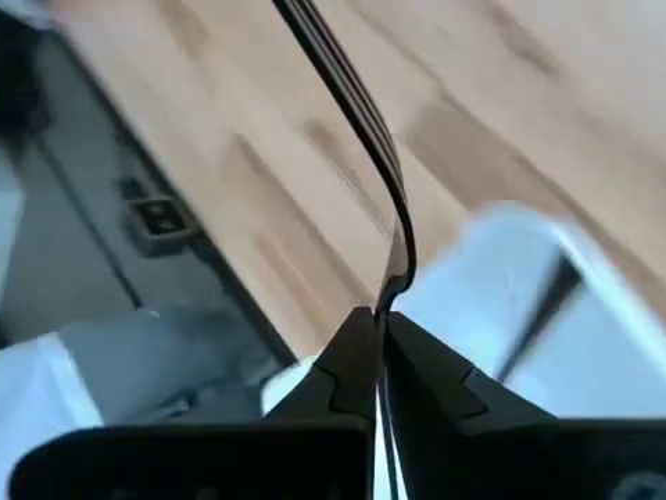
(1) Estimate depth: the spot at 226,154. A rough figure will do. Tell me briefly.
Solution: Looks like 0.39 m.
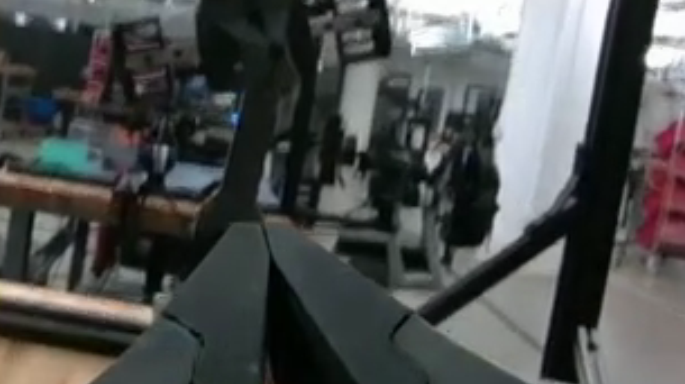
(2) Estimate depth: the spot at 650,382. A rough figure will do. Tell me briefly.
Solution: Looks like 3.84 m.
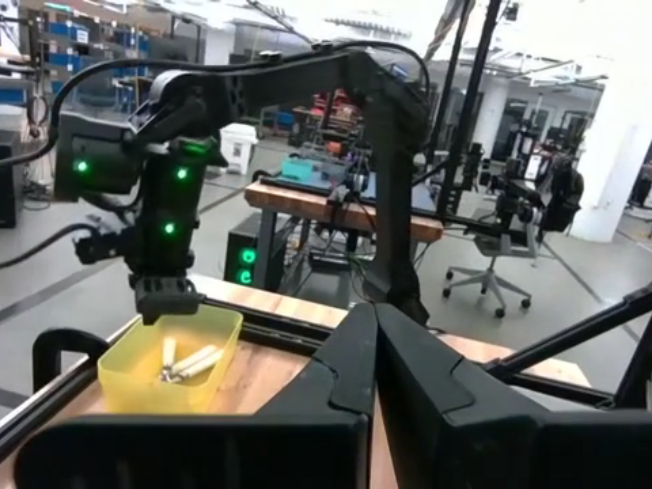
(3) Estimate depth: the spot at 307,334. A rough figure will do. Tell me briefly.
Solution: Looks like 0.73 m.
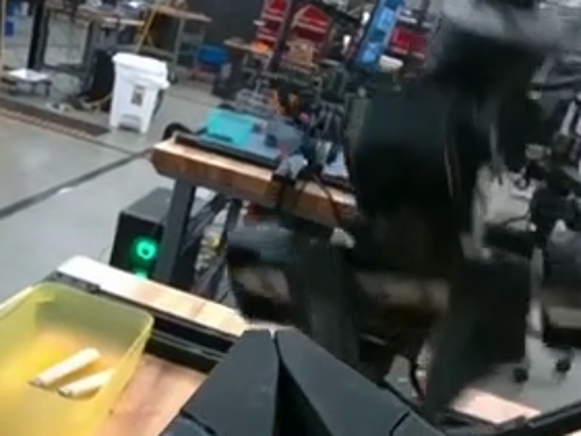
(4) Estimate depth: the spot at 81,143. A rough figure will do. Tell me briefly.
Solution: Looks like 4.95 m.
